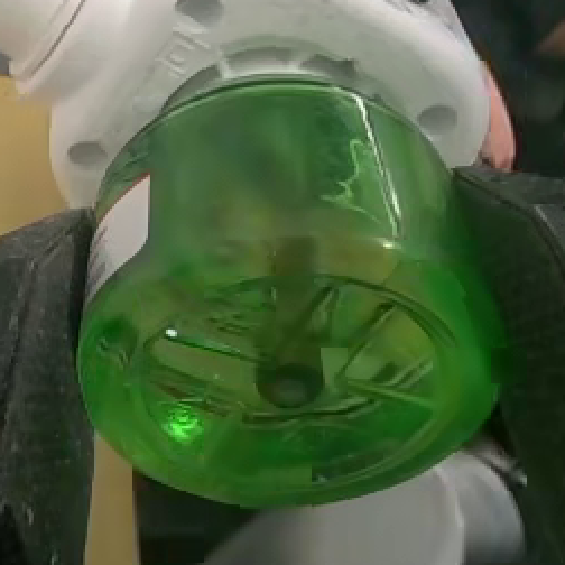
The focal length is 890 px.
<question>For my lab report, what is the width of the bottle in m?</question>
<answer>0.040</answer>
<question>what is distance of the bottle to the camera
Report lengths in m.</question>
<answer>0.083</answer>
